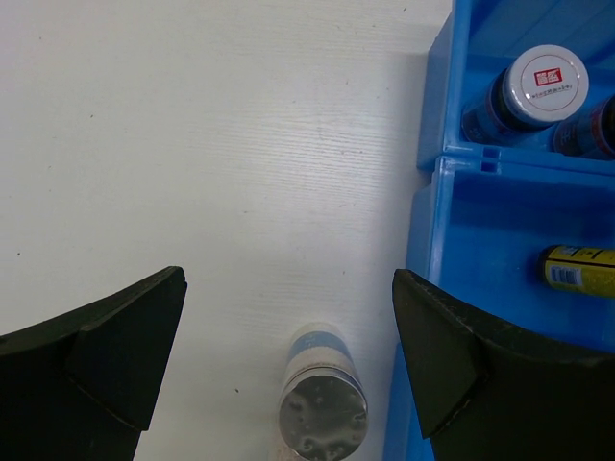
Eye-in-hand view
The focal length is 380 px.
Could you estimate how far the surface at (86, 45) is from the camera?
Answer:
39.5 cm
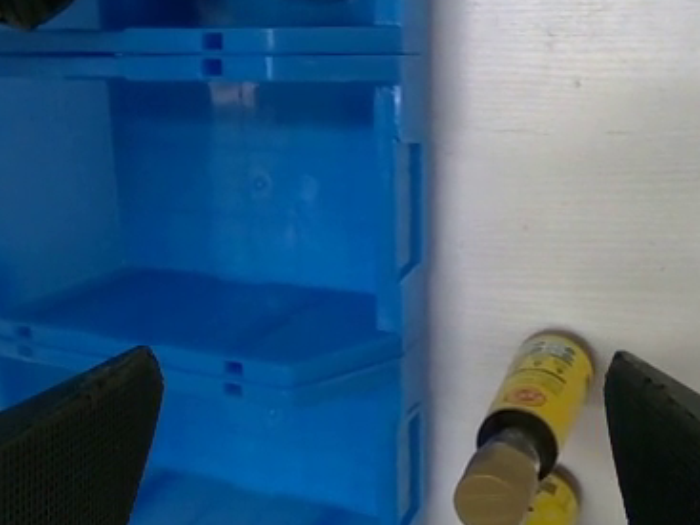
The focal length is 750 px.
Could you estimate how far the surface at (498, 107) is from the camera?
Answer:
39.2 cm
